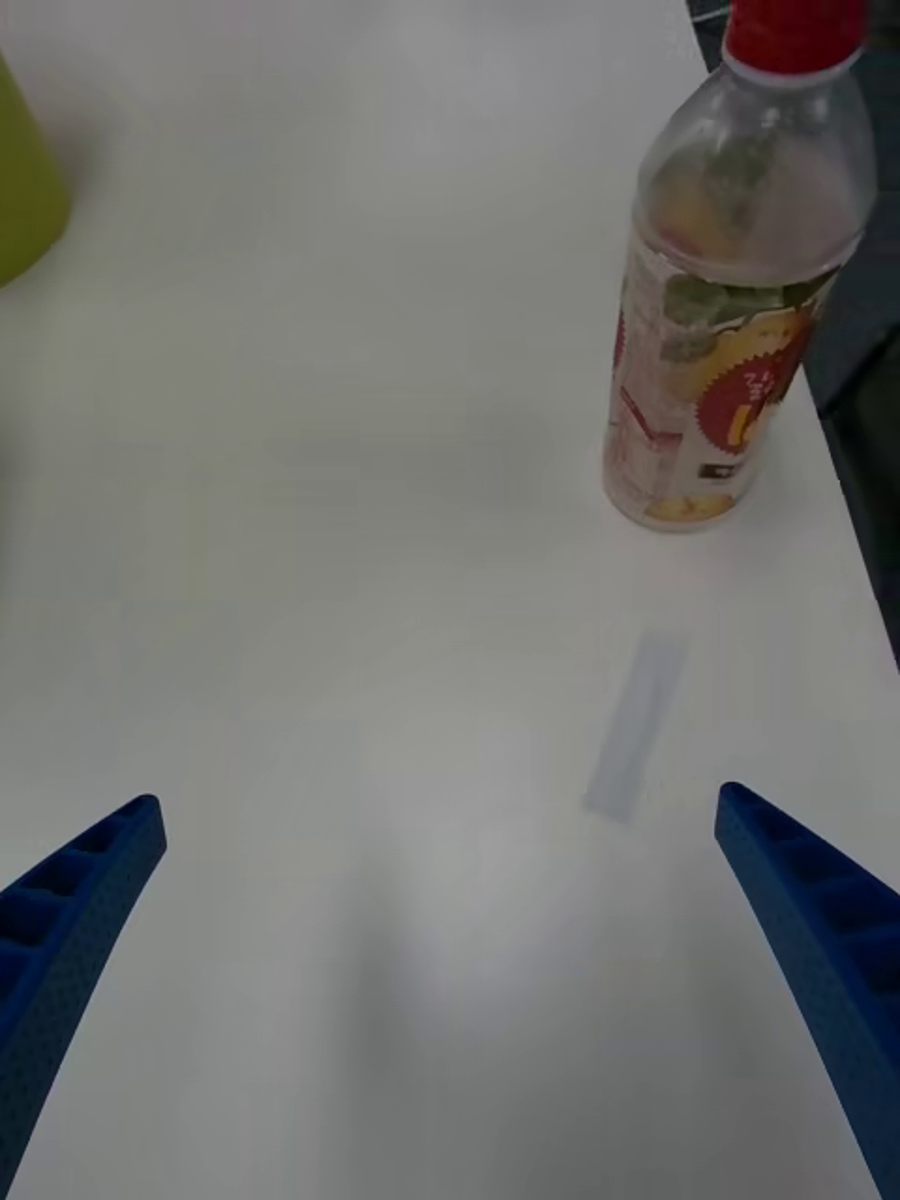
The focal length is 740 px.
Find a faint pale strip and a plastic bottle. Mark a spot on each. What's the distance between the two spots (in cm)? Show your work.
Faint pale strip: at (632, 722), depth ≈ 30.5 cm
Plastic bottle: at (728, 302), depth ≈ 21.7 cm
Difference across the image ≈ 13.8 cm
Depth difference = 30.5 - 21.7 = 8.8 cm
Straight-line distance = sqrt(difference across the image^2 + depth difference^2) = sqrt(13.8^2 + 8.8^2) = 16.4 cm
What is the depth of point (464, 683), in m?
0.321
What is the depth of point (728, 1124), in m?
0.246
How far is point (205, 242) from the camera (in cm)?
46.0
